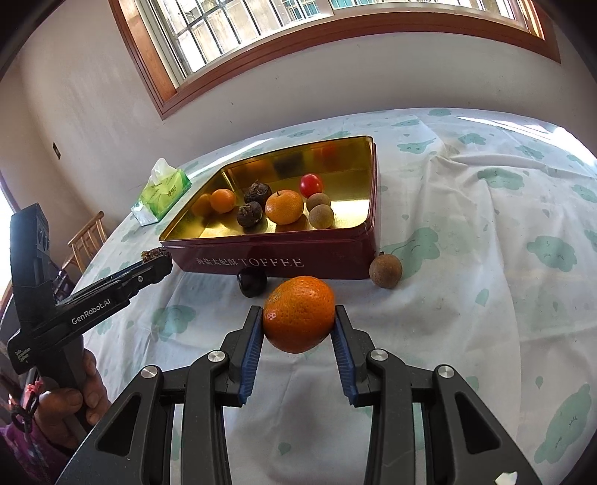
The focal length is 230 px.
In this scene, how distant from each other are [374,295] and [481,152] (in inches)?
11.44

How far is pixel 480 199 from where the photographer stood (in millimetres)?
179

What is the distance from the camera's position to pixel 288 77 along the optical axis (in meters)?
0.545

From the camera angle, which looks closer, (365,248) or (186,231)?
(365,248)

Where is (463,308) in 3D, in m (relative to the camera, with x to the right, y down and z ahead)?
(0.110, 0.036, 0.120)

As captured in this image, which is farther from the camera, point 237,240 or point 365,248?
point 237,240

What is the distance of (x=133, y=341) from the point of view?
8.01 inches

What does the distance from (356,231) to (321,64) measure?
0.631m

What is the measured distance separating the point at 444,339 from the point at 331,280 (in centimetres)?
9.8

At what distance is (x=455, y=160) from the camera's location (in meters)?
0.230

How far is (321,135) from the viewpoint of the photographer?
1.441 ft

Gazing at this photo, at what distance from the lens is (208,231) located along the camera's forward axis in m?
0.305

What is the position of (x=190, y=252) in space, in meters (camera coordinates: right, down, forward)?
(-0.111, -0.002, 0.220)

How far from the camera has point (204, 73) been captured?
0.577 metres

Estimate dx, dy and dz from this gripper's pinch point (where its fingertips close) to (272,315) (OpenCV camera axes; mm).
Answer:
(-13, -8, -24)

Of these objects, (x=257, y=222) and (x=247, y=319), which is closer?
(x=247, y=319)

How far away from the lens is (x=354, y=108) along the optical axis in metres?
0.564

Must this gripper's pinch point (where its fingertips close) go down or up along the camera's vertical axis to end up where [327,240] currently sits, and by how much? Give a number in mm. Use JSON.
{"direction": "up", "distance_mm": 45}

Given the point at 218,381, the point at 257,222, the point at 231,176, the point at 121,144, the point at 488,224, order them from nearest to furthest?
the point at 218,381 → the point at 488,224 → the point at 257,222 → the point at 231,176 → the point at 121,144

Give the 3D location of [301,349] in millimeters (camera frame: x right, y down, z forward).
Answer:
(2, 47, 108)

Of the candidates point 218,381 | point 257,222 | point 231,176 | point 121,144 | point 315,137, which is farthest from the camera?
point 121,144

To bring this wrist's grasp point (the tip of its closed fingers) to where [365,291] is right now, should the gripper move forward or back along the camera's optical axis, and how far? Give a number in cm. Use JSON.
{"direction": "forward", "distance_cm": 3.5}

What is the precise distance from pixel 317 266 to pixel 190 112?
89.8cm

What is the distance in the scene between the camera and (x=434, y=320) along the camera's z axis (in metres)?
0.127

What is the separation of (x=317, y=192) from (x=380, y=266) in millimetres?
135

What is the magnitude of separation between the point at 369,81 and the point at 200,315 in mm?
680

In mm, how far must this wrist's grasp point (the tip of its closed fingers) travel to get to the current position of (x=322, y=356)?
35
